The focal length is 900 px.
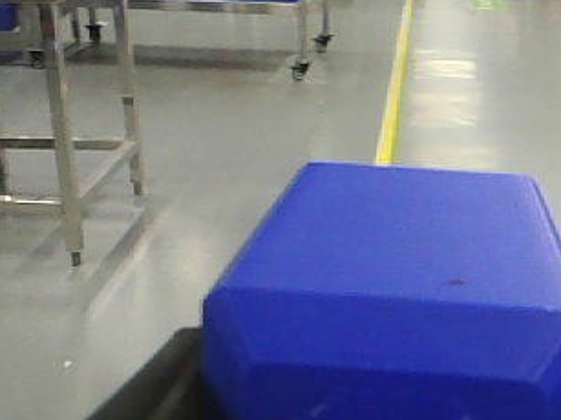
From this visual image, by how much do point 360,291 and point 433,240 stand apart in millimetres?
18

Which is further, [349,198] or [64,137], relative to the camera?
[64,137]

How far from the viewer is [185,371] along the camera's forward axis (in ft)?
0.344

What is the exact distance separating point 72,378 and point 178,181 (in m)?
1.256

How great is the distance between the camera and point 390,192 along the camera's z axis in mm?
140

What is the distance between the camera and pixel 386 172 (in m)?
0.156

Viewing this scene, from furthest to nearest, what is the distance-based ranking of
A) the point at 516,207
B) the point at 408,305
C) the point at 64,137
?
the point at 64,137 > the point at 516,207 > the point at 408,305

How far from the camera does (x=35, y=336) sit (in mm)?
2285

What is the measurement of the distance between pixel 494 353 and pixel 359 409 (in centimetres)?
1.5

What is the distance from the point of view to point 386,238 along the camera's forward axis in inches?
4.63

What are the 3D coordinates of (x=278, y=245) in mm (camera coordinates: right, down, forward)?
(0, 5, 117)

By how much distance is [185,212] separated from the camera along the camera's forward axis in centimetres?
298.2

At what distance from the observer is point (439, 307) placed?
0.098m

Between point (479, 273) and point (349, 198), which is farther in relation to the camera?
point (349, 198)

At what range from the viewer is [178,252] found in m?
2.699

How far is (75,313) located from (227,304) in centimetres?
234.7

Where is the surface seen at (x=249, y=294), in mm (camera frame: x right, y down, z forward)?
(-3, 10, 103)

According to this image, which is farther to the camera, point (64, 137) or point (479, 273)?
point (64, 137)

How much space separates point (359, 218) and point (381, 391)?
0.039 metres

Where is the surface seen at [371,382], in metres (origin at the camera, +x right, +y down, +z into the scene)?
(0.009, 0.017, 0.091)

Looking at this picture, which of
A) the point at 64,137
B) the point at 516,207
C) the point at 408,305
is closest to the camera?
the point at 408,305

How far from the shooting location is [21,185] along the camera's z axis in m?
3.244
